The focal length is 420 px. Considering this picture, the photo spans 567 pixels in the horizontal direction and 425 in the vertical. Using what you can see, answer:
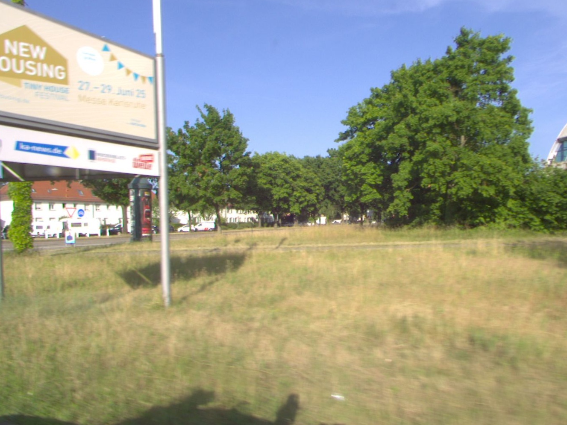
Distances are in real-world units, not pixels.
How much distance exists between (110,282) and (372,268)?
7016mm

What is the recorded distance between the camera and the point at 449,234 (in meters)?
25.7

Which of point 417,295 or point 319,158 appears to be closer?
point 417,295

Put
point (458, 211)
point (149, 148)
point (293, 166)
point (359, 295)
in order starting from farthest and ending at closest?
point (293, 166) → point (458, 211) → point (359, 295) → point (149, 148)

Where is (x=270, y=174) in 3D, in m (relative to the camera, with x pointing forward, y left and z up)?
(49.11, 1.44, 4.25)

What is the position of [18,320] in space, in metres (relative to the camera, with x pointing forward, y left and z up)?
(6.06, 3.68, -1.46)

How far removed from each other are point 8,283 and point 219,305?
4915 mm

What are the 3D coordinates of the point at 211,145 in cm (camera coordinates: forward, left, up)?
(3820, 630, 575)

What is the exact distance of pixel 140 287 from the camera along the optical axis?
33.2 feet

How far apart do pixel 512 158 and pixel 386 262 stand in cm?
1569

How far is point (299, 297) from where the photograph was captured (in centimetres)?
848

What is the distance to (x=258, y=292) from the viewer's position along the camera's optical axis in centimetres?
908

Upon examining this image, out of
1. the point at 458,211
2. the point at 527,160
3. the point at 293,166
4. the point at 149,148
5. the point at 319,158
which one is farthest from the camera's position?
the point at 319,158

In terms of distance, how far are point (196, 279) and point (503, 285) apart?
7.60 meters

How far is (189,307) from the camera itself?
753 cm

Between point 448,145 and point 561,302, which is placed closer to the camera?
point 561,302

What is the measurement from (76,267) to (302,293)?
7502 millimetres

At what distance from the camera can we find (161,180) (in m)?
7.99

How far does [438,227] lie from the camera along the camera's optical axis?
29701mm

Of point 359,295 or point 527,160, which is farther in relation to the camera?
point 527,160

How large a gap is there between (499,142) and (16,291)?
27118mm

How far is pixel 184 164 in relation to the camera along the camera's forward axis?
38.1 metres

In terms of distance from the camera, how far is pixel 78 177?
8.25 m
